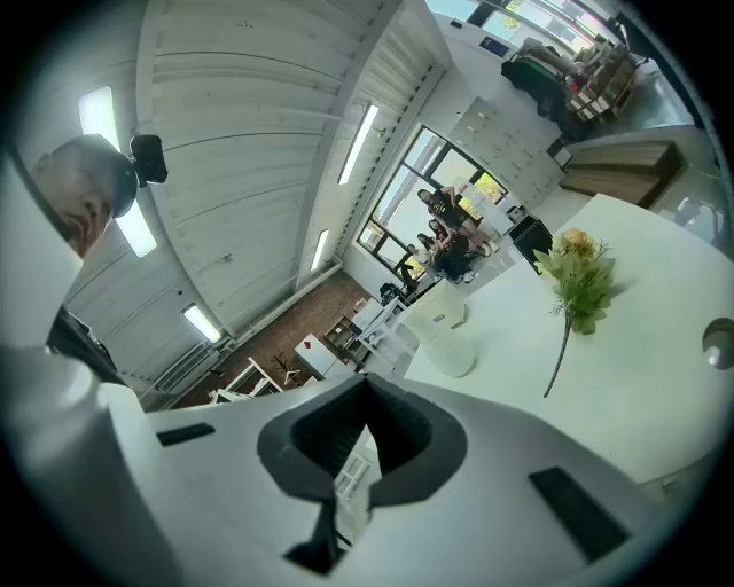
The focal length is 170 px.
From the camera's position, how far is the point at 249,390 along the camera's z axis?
3.032 metres

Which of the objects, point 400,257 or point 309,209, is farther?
point 400,257

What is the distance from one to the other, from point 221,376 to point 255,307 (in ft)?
5.767

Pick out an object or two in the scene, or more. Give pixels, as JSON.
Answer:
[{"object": "flowers", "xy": [579, 281]}]

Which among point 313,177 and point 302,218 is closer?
point 313,177

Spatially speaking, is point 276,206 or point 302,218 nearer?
point 276,206

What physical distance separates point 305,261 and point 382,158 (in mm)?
2858

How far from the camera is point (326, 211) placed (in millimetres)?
3247

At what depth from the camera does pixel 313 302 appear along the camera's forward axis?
4577 millimetres

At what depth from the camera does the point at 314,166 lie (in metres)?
2.084

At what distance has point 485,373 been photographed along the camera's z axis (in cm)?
30.1

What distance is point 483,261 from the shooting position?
2625 millimetres

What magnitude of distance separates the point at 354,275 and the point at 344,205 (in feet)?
7.143

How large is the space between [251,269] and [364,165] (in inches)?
114.89

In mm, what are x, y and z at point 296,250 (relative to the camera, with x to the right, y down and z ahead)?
(-1455, -826, 3406)

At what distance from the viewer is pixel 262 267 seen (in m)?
2.865

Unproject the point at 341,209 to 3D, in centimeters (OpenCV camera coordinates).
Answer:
(-56.4, -181.6, 364.4)

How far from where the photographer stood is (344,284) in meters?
5.177
